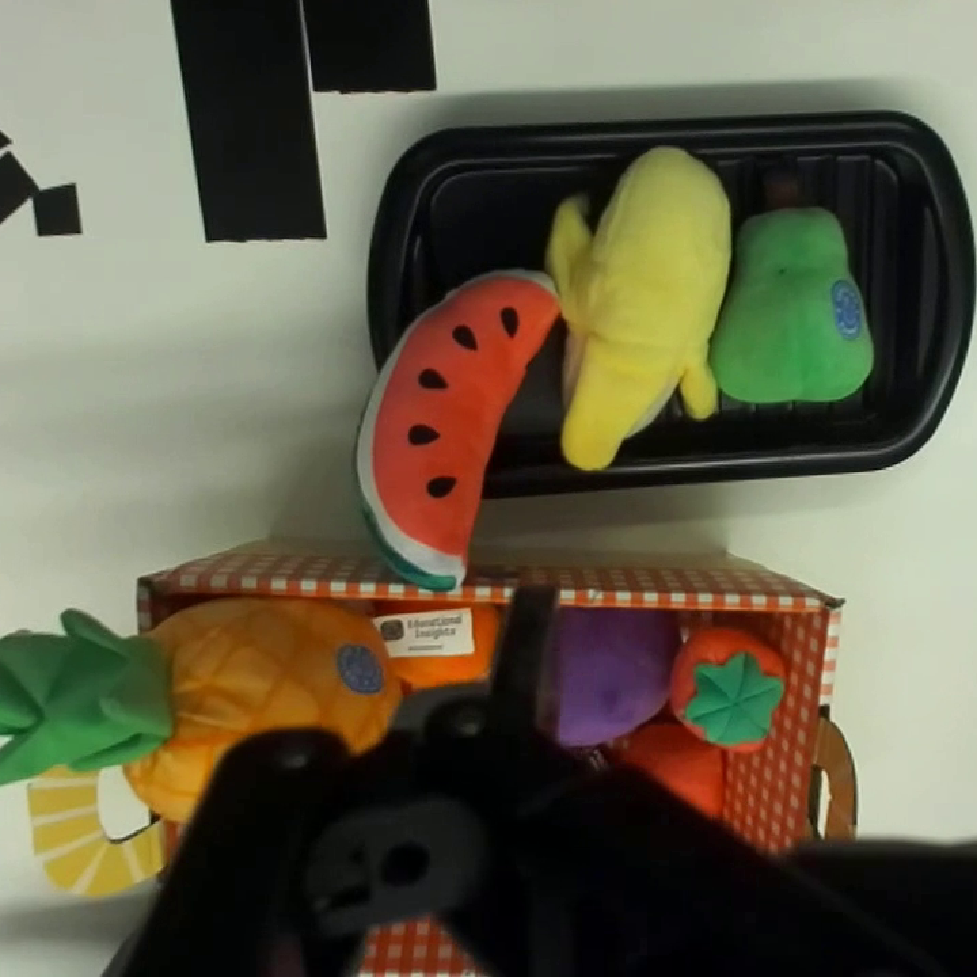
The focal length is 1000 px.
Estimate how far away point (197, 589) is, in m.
0.36
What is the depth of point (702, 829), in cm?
9.0
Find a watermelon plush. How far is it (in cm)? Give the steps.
Position in the image: (447, 384)
Edge pixels: (389, 562), (494, 273)
Size in the image = sqrt((494 - 389)**2 + (562 - 273)**2) = 307 px
Physical size ~ 11.9 cm
Distance = focal length * physical size / size in the image = 1000 * 11.9 / 307 = 38.8 cm
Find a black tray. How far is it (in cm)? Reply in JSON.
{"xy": [478, 185], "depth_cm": 40.9}
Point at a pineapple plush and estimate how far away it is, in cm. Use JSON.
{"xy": [98, 700], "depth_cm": 30.1}
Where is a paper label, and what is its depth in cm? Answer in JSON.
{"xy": [436, 633], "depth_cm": 41.1}
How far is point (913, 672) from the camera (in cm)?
51.2
